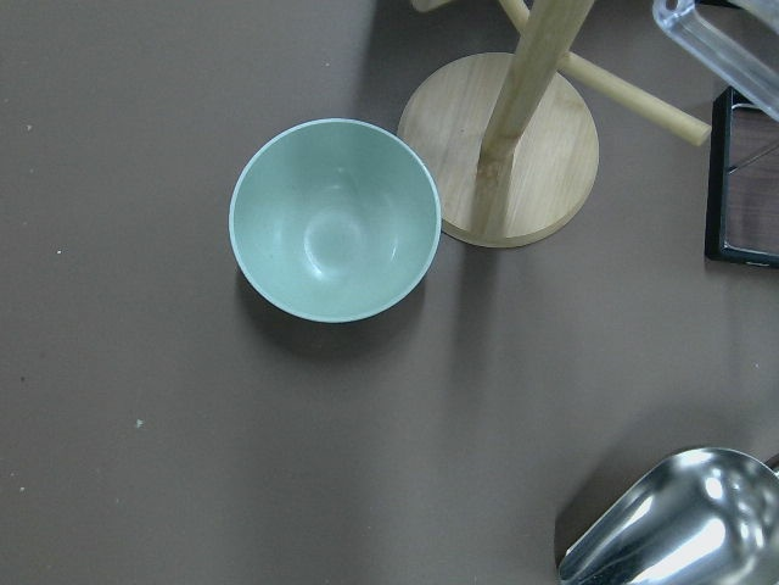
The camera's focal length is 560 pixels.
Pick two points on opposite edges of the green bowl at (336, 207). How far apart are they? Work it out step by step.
Physical size ≈ 13.3 cm
Edge pixels: (229, 220), (440, 220)
Size in pixels = 440 - 229 = 211 px
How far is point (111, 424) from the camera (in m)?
0.388
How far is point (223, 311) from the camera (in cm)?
40.2
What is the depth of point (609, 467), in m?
0.386
